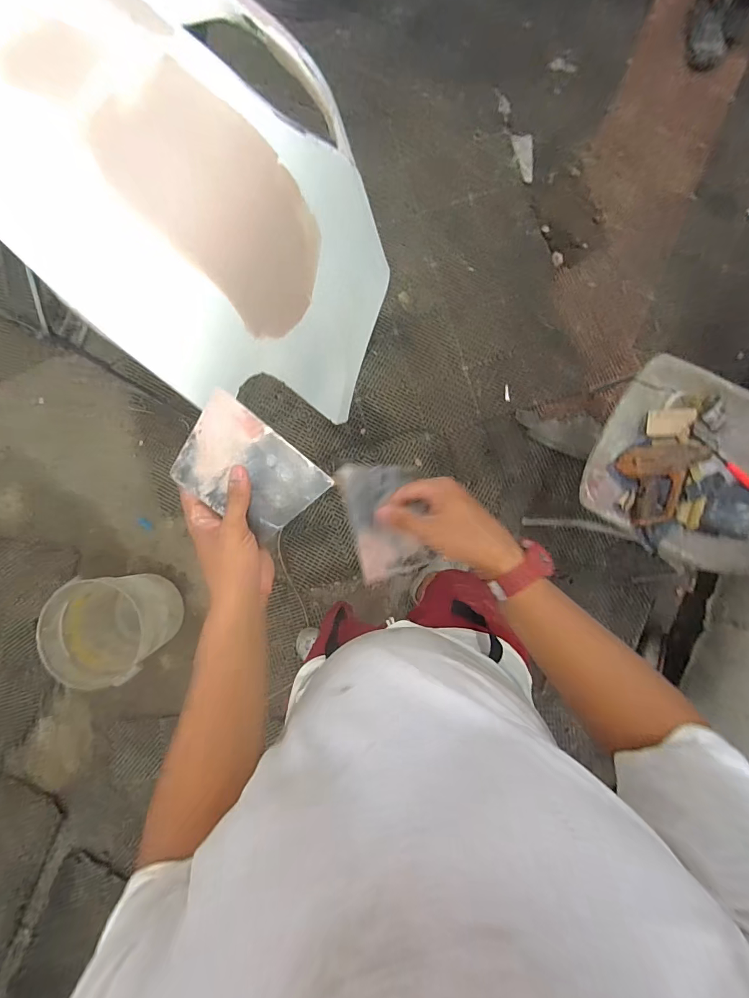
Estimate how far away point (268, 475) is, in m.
0.415
